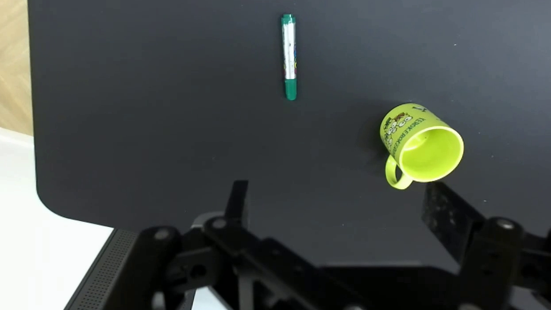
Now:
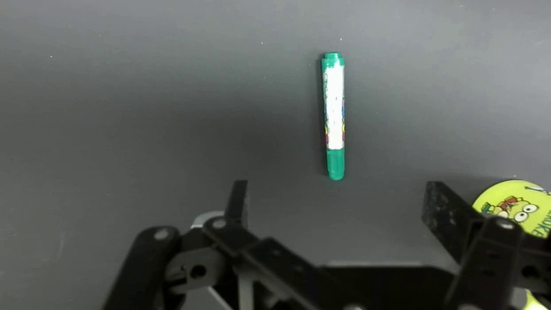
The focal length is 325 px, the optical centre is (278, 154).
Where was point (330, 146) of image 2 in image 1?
[287, 77]
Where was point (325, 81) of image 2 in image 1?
[283, 32]
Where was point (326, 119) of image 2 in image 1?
[284, 58]
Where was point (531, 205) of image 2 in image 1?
[409, 117]
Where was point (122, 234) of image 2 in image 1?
[149, 135]
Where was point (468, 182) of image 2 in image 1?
[381, 105]
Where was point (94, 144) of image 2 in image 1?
[129, 72]
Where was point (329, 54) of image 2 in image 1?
[285, 15]
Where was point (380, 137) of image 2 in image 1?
[321, 72]
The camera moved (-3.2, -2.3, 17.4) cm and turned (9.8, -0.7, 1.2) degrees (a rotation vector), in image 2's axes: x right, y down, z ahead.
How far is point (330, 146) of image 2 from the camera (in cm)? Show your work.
Match in image 1: (287, 77)
Lens distortion: small
With the camera's turn undone = (287, 77) rotated by (-9.8, 0.7, -1.2) degrees = (290, 134)
Disparity in x = 290 - 330 = -40 px
Pixels from centre = 290 - 278 = 12 px
Depth = (focal length × move right - pixels from centre × move ahead) / disparity = (325 × (-3.2) - 12 × 17.4) / (-40) = (-1040 - 208.8) / (-40) = -1248.8 / (-40) = 31.2 cm
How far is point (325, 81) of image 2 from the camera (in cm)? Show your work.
Match in image 1: (283, 32)
Lens distortion: small
With the camera's turn undone = (283, 32) rotated by (-9.8, 0.7, -1.2) degrees = (285, 92)
Disparity in x = 285 - 325 = -40 px
Pixels from centre = 285 - 278 = 7 px
Depth = (focal length × move right - pixels from centre × move ahead) / disparity = (325 × (-3.2) - 7 × 17.4) / (-40) = (-1040 - 121.8) / (-40) = -1161.8 / (-40) = 29.0 cm
